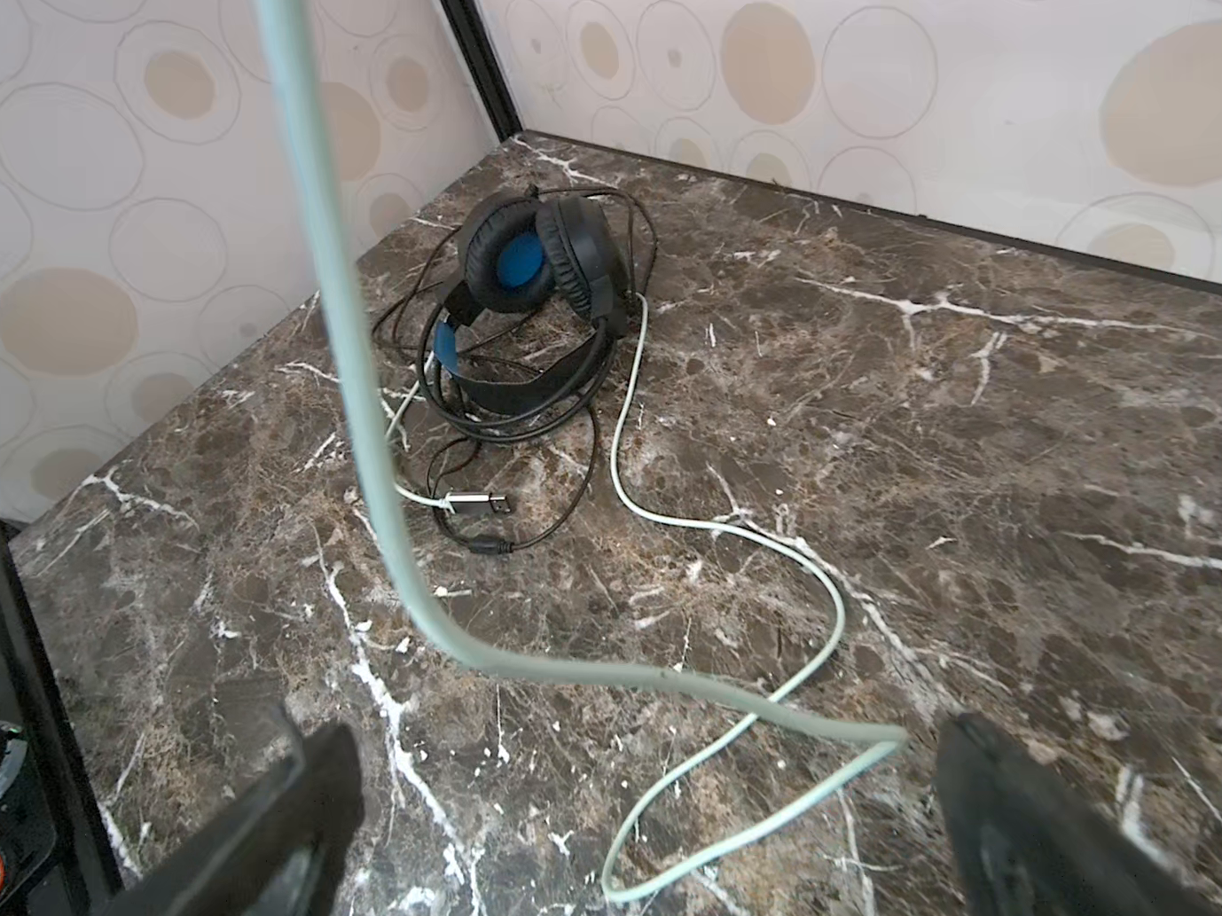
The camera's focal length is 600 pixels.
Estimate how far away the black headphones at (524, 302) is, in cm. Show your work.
Physical size ≈ 19.2 cm
Edge pixels: (523, 418), (526, 190)
Apparent size = √((526 − 523)² + (418 − 190)²) = 228 px
Depth = focal length × physical size ÷ apparent size = 600 × 19.2 ÷ 228 = 50.5 cm
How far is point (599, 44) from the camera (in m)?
0.69
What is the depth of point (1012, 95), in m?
0.46
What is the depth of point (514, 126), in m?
0.88
